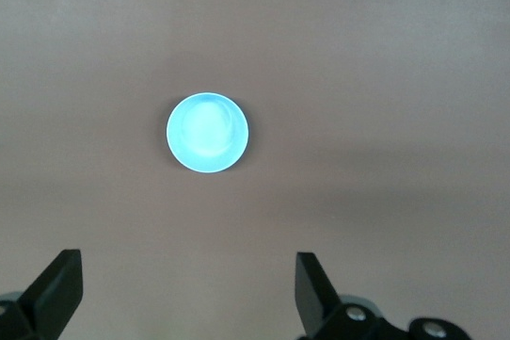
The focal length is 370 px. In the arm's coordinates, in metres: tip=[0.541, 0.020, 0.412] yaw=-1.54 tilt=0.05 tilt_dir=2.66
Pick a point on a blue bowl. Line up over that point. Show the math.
Blue bowl: pixel (208, 134)
Going straight down, the gripper lands at: (213, 122)
Error right in the image ≈ -0.008 m
Error up in the image ≈ -0.018 m
Image right, in the arm's axes = (cos(yaw), sin(yaw)) = (cos(-1.54), sin(-1.54)) = (0.031, -1.000)
Image up, in the arm's axes = (-sin(yaw), cos(yaw)) = (1.000, 0.031)
Move = error right * image right + error up * image up = -0.008 * (0.031, -1.000) + (-0.018) * (1.000, 0.031) = (-0.018, 0.007) m
Target = tip + move = (0.541, 0.020) + (-0.018, 0.007) = (0.523, 0.027) m
Distance to move = sqrt((-0.018)^2 + 0.007^2) = 0.019 m
Lined up already (within 0.02 m)? 0.019 < 0.02, so yes
